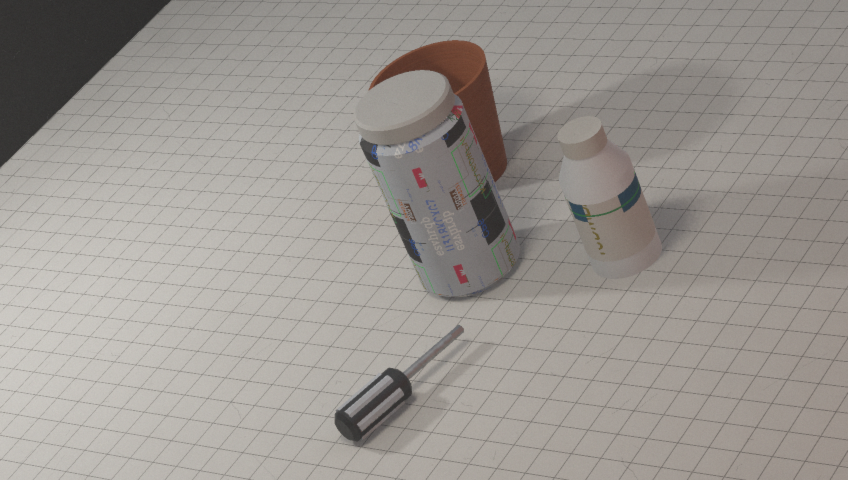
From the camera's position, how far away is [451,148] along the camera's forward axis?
1.60 metres

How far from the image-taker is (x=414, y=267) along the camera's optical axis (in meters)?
1.67

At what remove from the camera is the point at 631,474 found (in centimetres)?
145.6

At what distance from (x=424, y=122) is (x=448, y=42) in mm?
199

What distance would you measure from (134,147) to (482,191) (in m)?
0.47

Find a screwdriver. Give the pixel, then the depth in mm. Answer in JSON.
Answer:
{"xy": [383, 395], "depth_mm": 1573}

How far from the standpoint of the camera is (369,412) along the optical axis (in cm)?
156.7

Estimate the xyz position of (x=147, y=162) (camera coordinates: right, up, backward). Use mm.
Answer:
(-224, 63, -1978)

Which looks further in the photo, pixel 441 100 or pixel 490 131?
pixel 490 131

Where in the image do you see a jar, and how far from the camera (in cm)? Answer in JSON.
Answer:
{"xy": [436, 183], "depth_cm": 160.8}

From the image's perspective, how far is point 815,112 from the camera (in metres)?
1.70

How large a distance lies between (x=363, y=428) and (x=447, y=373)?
0.07m

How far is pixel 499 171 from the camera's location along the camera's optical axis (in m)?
1.77

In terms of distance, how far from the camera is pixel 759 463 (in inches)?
56.06

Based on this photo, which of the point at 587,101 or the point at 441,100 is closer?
the point at 441,100

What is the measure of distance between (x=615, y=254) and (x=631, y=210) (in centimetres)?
3.3

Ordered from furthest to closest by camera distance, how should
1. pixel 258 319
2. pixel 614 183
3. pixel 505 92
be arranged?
pixel 505 92
pixel 258 319
pixel 614 183

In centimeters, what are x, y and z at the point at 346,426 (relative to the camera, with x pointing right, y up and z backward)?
(-5.0, -11.9, -156.3)

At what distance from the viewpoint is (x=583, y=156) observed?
1577 mm
